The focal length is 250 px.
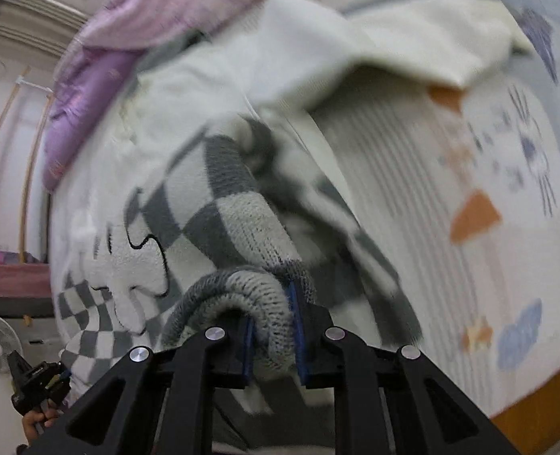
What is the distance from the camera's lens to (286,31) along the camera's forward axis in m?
0.23

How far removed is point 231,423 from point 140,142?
46.4 centimetres

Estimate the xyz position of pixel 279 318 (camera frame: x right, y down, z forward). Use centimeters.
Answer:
(0.0, 3.5, 8.9)

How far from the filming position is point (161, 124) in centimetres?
34.5

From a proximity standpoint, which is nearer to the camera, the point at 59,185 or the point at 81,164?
the point at 81,164

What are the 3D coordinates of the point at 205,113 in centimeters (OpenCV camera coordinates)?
(-10.1, -15.6, 30.1)

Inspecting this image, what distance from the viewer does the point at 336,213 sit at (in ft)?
0.63

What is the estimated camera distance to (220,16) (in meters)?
0.33

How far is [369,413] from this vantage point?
43mm

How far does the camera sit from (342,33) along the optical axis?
18.6 cm

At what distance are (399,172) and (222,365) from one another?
198mm

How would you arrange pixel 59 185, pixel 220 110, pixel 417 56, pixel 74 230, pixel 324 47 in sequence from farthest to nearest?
pixel 59 185, pixel 74 230, pixel 220 110, pixel 324 47, pixel 417 56

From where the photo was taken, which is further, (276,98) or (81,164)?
(81,164)

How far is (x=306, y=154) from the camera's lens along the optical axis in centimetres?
20.8

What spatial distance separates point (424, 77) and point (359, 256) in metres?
0.18

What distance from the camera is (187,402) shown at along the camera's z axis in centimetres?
4.5

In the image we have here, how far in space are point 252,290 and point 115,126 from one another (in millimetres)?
554

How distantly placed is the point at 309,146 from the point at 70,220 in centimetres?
75.3

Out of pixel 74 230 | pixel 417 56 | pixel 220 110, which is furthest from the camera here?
pixel 74 230

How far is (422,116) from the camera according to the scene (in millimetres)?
183

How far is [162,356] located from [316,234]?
16.4 cm

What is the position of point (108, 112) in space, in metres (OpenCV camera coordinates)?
(-0.468, -0.318, 0.502)

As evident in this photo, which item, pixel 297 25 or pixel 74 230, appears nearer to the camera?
pixel 297 25
